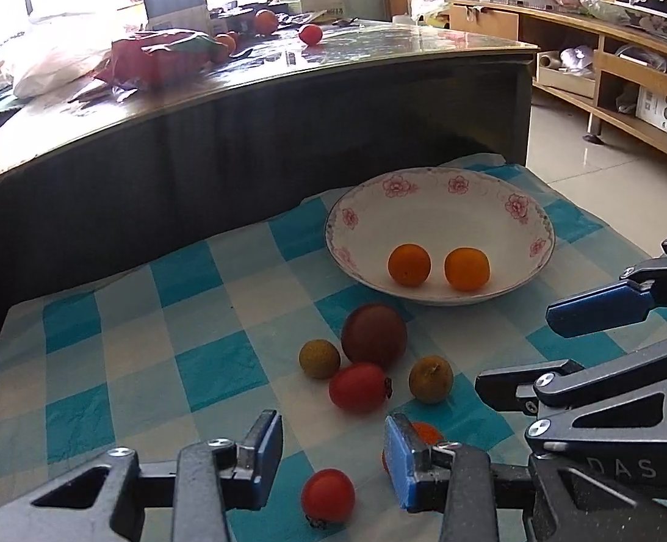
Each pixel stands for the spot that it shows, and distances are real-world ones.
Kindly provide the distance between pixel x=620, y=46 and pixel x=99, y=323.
54.8 inches

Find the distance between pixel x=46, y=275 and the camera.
13.6 inches

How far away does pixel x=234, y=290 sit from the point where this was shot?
13.9 inches

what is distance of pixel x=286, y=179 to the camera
15.7 inches

